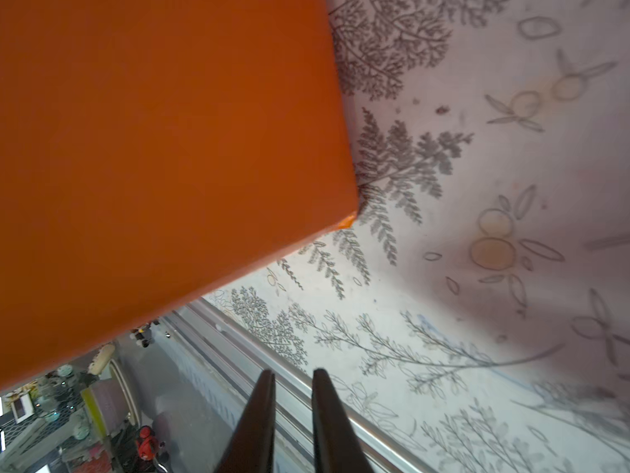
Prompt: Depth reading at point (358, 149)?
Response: Roughly 11.9 centimeters from the viewpoint.

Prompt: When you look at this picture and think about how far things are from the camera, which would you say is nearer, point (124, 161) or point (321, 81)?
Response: It looks like point (124, 161) is nearer.

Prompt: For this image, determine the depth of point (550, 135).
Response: I'd say 8.2 centimeters.

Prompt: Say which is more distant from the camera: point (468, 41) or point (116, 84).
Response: Point (468, 41) is farther.

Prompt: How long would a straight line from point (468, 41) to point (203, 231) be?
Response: 9.5 centimeters

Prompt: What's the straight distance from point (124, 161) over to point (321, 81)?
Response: approx 7.3 centimeters

